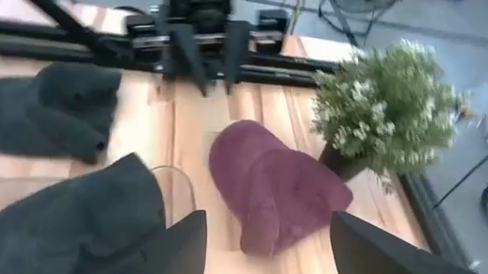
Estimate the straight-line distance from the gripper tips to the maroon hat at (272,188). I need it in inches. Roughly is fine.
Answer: Distance is 12in.
